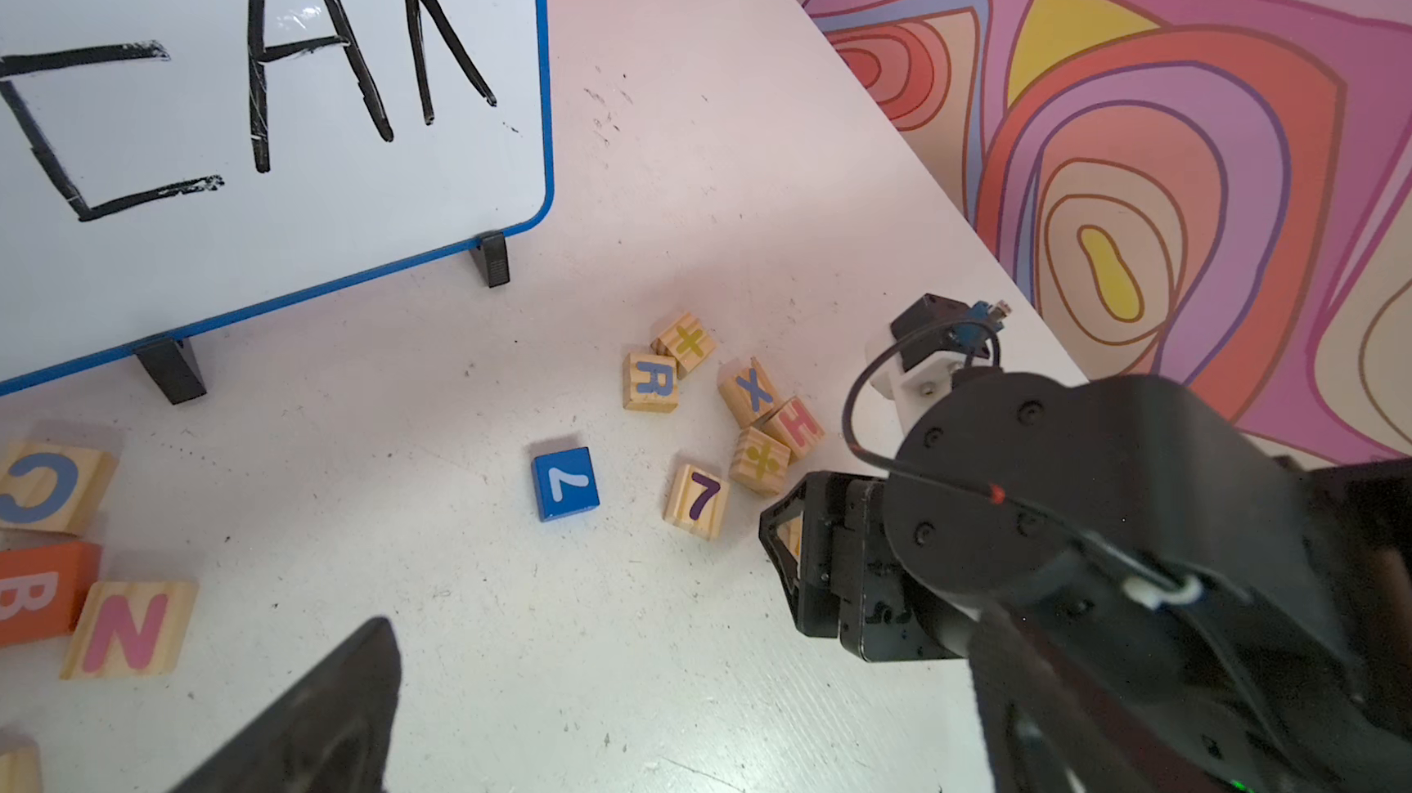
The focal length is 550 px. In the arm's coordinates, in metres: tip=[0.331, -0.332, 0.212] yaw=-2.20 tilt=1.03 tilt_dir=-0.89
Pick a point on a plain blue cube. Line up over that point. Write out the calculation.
Plain blue cube: at (565, 475)
Spot straight below the gripper: (498, 659)
Gap right in the image ≈ 0.021 m
Gap up in the image ≈ 0.078 m
Image right, in the arm's axes = (cos(yaw), sin(yaw)) = (cos(-2.20), sin(-2.20)) = (-0.589, -0.808)
Image up, in the arm's axes = (-sin(yaw), cos(yaw)) = (0.808, -0.589)
Move = gap right × image right + gap up × image up = 0.021 × (-0.589, -0.808) + 0.078 × (0.808, -0.589) = (0.051, -0.063) m
Goal = tip + move = (0.331, -0.332) + (0.051, -0.063) = (0.382, -0.395) m
Length of the move = √(0.051² + (-0.063)²) = 0.081 m
Lined up already (within 0.02 m)? 0.081 ≥ 0.02, so no
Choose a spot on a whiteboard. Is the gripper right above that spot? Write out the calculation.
Whiteboard: at (167, 145)
Spot straight below the gripper: (498, 659)
Gap right in the image ≈ -0.156 m
Gap up in the image ≈ 0.158 m
Image right, in the arm's axes = (cos(yaw), sin(yaw)) = (cos(-2.20), sin(-2.20)) = (-0.589, -0.808)
Image up, in the arm's axes = (-sin(yaw), cos(yaw)) = (0.808, -0.589)
Move = gap right × image right + gap up × image up = -0.156 × (-0.589, -0.808) + 0.158 × (0.808, -0.589) = (0.220, 0.033) m
Goal = tip + move = (0.331, -0.332) + (0.220, 0.033) = (0.551, -0.299) m
Length of the move = √(0.220² + 0.033²) = 0.222 m
Lined up (within 0.02 m)? 0.222 ≥ 0.02, so no
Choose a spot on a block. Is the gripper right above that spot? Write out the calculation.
Block: at (134, 621)
Spot straight below the gripper: (498, 659)
Gap right in the image ≈ -0.136 m
Gap up in the image ≈ 0.011 m
Image right, in the arm's axes = (cos(yaw), sin(yaw)) = (cos(-2.20), sin(-2.20)) = (-0.589, -0.808)
Image up, in the arm's axes = (-sin(yaw), cos(yaw)) = (0.808, -0.589)
Move = gap right × image right + gap up × image up = -0.136 × (-0.589, -0.808) + 0.011 × (0.808, -0.589) = (0.089, 0.103) m
Goal = tip + move = (0.331, -0.332) + (0.089, 0.103) = (0.420, -0.229) m
Length of the move = √(0.089² + 0.103²) = 0.136 m
Lined up (within 0.02 m)? 0.136 ≥ 0.02, so no
